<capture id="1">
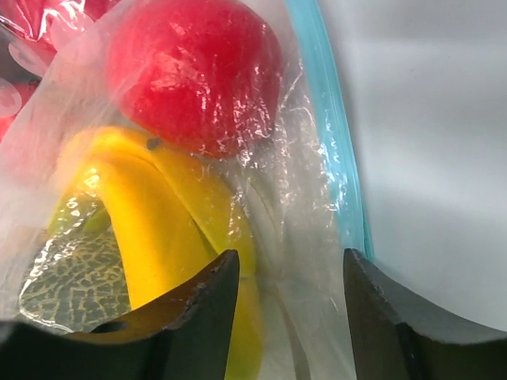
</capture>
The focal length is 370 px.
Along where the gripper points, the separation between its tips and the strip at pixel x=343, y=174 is 0.027 metres.
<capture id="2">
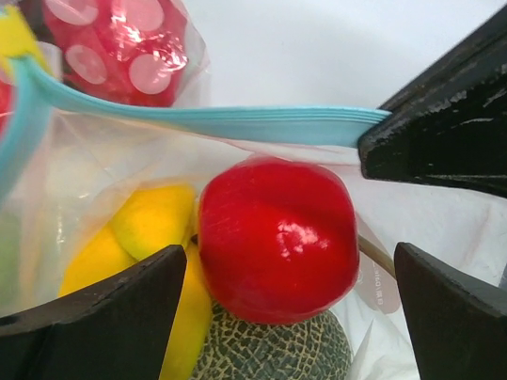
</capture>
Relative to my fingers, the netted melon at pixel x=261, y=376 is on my left.
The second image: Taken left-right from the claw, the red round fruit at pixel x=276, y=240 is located 0.004 metres left.
